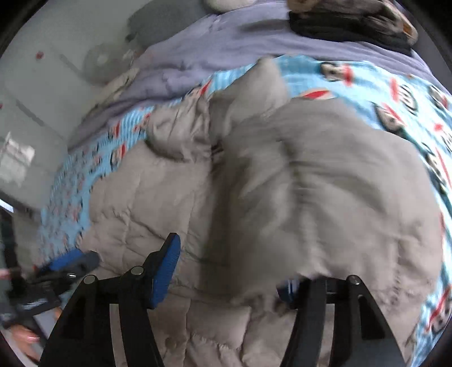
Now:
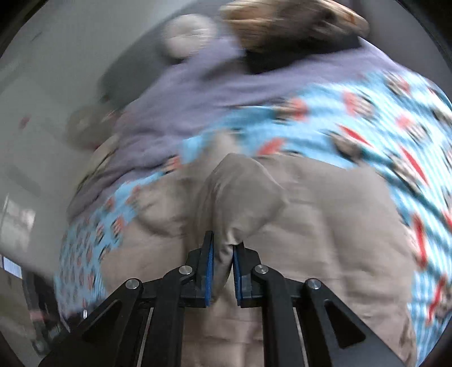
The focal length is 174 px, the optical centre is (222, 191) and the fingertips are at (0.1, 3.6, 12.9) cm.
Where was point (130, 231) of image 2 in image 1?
[132, 156]
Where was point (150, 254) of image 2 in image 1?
[150, 177]
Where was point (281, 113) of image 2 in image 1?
[329, 71]
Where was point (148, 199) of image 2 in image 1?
[162, 115]
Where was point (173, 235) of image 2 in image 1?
[184, 157]
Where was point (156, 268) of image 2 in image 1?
[154, 195]
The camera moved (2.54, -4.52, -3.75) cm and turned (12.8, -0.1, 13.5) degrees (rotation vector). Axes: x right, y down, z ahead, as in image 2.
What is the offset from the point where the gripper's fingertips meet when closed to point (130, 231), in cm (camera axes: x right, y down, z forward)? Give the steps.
In image 1: (132, 156)
Lens distortion: too large to triangulate
Depth by eye ≈ 29.8 cm
Right of the camera ≈ -17.8 cm
Down from the camera ≈ 7.8 cm
From the fingertips = (right, down, depth) − fingertips = (-17.8, 7.8, 29.8) − (0.1, 3.6, 12.9) = (-17.9, 4.2, 16.9) cm
Between the fingers? no
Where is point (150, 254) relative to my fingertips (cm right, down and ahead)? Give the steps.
In image 1: (150, 177)
Lens distortion: too large to triangulate
Depth by eye ≈ 23.5 cm
Right of the camera ≈ -10.9 cm
Down from the camera ≈ 9.5 cm
From the fingertips = (right, down, depth) − fingertips = (-10.9, 9.5, 23.5) − (0.1, 3.6, 12.9) = (-11.0, 5.9, 10.6) cm
Between the fingers? no
